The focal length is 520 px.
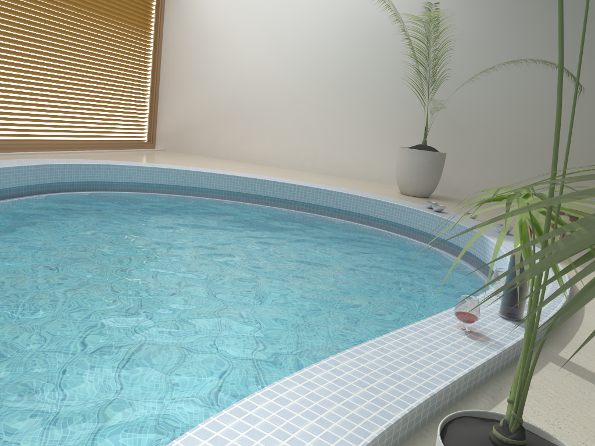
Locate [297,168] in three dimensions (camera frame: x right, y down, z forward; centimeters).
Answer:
(0, -92, 872)

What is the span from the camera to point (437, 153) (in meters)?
6.88

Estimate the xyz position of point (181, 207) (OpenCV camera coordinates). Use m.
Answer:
(-1.28, -0.17, 5.68)

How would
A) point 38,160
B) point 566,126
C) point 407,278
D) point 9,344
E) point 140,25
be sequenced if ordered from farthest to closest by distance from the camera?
point 140,25, point 566,126, point 38,160, point 407,278, point 9,344

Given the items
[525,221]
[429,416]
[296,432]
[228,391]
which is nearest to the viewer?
[525,221]

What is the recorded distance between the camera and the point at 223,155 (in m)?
9.11

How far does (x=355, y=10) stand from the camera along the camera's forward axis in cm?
805

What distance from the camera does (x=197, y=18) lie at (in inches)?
349

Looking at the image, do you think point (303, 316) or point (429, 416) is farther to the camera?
point (303, 316)

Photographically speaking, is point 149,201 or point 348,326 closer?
point 348,326

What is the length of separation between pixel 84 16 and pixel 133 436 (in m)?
7.44

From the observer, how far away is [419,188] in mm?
7009

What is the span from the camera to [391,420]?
4.53 feet

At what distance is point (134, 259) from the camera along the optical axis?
3626mm

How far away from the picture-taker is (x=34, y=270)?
3.16 m

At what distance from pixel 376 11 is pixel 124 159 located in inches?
174

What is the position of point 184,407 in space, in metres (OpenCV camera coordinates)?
(-0.42, 0.69, 1.92)

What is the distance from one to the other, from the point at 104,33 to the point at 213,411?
25.2 ft

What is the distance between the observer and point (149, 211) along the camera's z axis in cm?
529

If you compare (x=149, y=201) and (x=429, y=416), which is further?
(x=149, y=201)

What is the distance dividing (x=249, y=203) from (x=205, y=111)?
11.0 feet

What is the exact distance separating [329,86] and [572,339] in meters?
6.61

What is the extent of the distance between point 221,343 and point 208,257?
148cm
